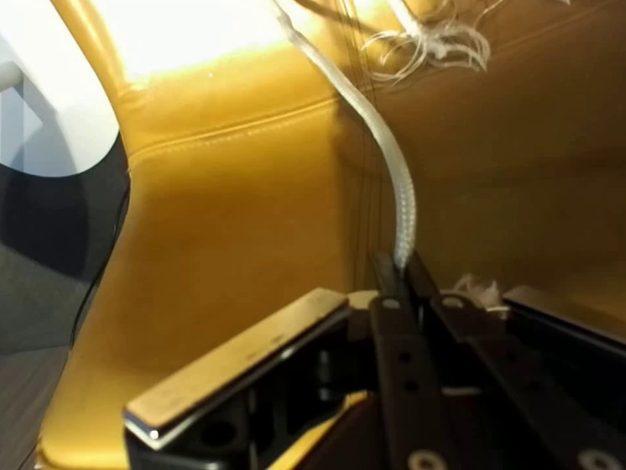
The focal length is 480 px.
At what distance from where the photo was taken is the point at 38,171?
1.380 m

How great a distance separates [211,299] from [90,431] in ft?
0.281

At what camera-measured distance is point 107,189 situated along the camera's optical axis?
1.370 metres

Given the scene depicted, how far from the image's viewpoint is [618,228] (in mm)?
194

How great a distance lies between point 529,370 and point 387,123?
0.862 feet

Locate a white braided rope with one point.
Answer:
[390, 156]

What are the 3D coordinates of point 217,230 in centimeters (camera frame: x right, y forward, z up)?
(-6.2, 31.3, 0.3)

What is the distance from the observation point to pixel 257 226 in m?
0.302

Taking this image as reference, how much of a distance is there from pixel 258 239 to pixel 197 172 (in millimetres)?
102

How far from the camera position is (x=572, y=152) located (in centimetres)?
23.7

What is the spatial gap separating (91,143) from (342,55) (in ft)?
3.704

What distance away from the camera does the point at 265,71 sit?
36.9cm

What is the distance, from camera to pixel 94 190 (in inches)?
54.28

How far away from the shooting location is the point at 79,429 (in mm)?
235

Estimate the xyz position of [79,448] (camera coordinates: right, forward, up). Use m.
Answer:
(-0.111, 0.229, -0.102)

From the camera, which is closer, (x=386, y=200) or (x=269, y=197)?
(x=386, y=200)

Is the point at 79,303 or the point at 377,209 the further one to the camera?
the point at 79,303
